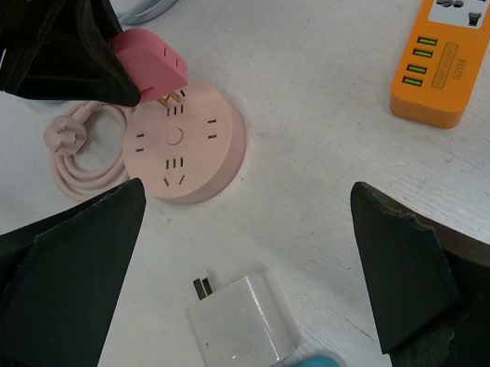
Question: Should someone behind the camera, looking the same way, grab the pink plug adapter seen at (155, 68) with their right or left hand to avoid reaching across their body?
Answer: Left

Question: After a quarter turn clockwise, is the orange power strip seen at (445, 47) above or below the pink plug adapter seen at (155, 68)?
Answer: Below

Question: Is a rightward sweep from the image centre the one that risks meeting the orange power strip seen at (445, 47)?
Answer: Yes

